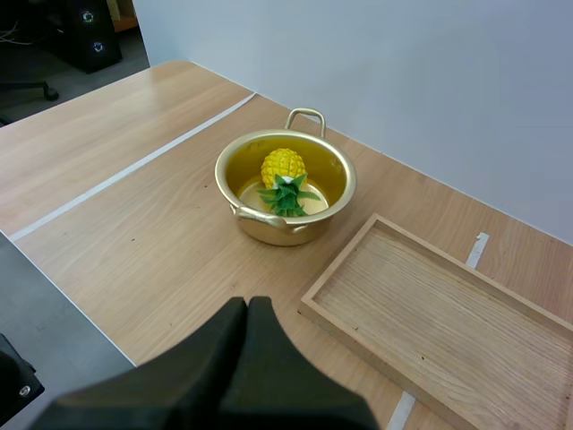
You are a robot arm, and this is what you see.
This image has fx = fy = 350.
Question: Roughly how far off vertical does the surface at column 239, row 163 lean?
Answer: 12°

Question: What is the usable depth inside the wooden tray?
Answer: 0.6 inches

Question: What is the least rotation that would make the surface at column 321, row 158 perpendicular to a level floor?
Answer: 11°

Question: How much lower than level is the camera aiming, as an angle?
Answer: 48°

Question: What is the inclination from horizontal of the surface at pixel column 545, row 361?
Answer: 0°

